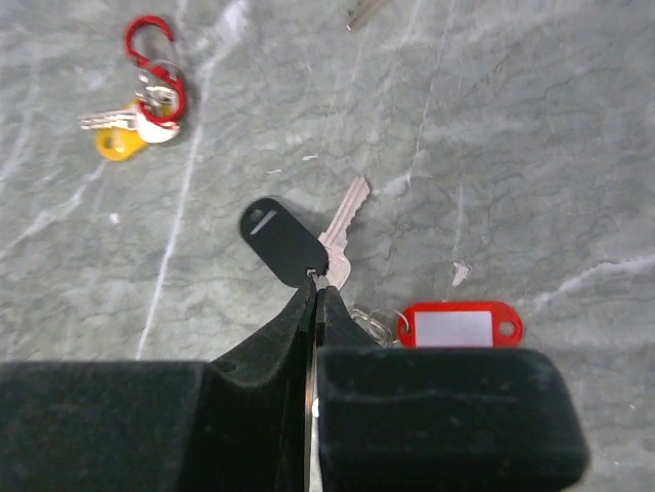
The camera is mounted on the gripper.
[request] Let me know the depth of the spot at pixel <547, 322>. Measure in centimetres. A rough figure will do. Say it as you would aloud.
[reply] sixteen centimetres
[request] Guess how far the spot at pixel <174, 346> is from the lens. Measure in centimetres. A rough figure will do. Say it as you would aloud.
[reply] nineteen centimetres
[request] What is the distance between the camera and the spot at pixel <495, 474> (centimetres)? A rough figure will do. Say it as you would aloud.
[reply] three centimetres
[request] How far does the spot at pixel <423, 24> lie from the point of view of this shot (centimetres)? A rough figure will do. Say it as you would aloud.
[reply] sixteen centimetres
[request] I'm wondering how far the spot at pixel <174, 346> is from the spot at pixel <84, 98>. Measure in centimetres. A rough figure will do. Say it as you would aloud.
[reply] thirteen centimetres
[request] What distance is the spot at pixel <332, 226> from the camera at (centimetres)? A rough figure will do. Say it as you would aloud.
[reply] seventeen centimetres
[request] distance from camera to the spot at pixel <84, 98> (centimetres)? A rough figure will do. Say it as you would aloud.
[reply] twenty centimetres
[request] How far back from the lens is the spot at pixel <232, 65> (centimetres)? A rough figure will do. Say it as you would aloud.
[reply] eighteen centimetres
